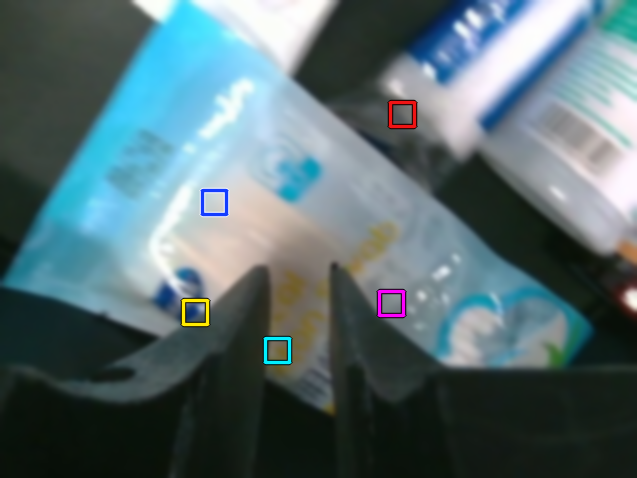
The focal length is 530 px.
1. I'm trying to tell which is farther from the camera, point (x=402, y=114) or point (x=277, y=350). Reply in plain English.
Point (x=277, y=350).
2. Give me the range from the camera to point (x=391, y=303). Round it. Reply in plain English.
6 in.
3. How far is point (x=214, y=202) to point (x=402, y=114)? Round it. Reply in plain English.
I'd say 2 in.
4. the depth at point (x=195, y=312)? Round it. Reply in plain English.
6 in or so.
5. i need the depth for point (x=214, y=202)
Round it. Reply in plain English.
That's 6 in.
